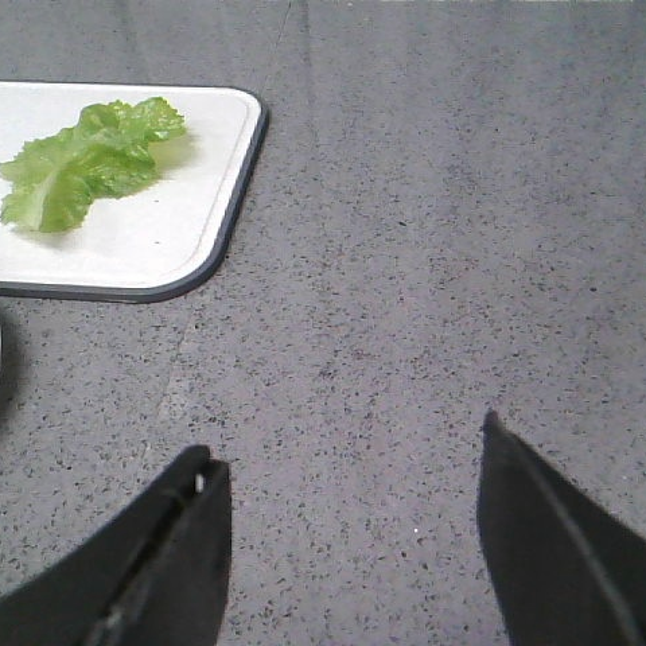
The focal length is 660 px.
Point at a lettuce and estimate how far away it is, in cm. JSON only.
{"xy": [97, 158], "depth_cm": 46.2}
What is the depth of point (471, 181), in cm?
47.1
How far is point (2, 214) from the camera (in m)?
0.425
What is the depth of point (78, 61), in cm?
61.2
